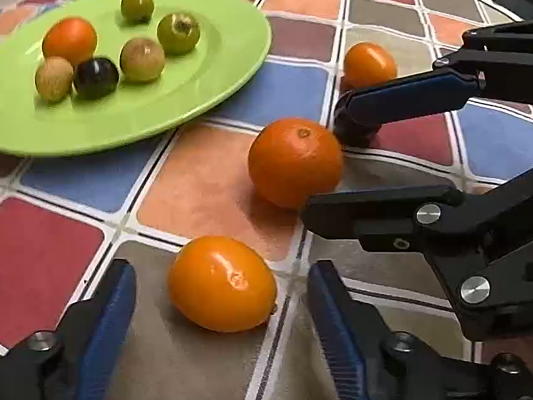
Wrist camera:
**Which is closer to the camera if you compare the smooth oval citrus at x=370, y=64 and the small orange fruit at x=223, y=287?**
Between the smooth oval citrus at x=370, y=64 and the small orange fruit at x=223, y=287, the one more in the foreground is the small orange fruit.

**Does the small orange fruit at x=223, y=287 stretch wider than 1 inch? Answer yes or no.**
Yes

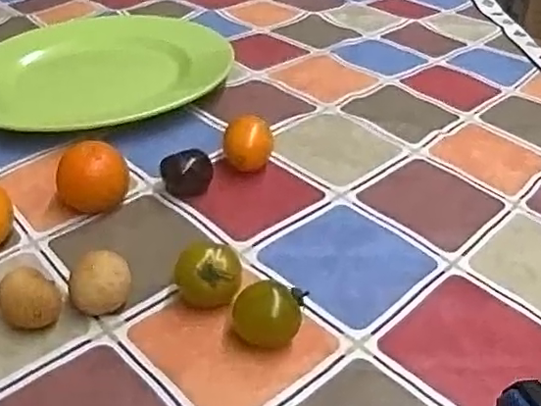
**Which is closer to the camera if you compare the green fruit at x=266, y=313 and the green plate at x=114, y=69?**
Between the green fruit at x=266, y=313 and the green plate at x=114, y=69, the one more in the foreground is the green fruit.

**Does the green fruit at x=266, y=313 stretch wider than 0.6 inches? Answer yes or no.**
Yes

